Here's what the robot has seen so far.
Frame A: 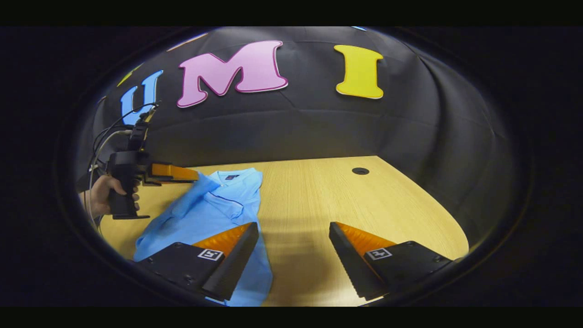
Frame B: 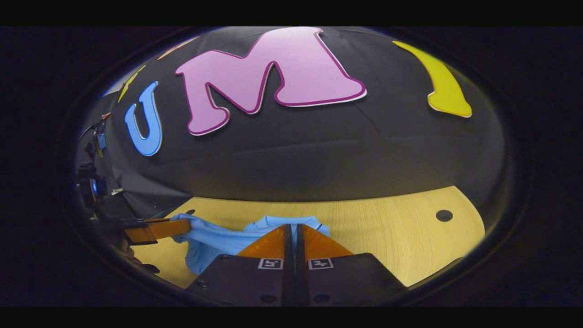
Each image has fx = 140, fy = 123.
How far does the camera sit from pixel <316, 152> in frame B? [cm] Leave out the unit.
30.4

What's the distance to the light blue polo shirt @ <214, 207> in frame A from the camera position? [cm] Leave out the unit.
29.2

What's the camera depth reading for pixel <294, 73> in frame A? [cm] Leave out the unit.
33.9

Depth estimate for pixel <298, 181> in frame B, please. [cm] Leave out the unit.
37.0

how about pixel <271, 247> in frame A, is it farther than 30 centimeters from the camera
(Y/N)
N

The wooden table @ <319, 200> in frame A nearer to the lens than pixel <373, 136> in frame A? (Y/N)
Y

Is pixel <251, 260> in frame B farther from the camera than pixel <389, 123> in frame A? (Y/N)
N

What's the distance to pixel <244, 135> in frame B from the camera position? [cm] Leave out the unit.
30.1

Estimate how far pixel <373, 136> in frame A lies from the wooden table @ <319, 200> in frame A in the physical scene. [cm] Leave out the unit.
40.3

